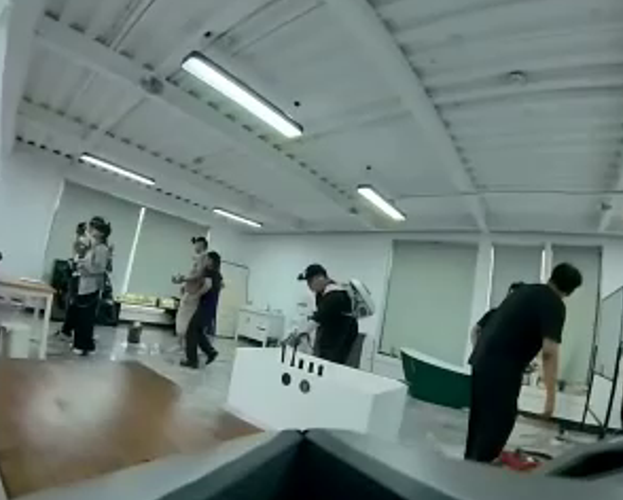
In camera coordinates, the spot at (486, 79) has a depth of 7 ft.
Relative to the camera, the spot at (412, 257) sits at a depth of 16 ft.
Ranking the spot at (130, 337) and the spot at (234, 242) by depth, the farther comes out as the spot at (234, 242).
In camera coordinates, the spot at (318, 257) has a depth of 18 ft.
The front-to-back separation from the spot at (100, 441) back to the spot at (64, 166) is 13 ft.
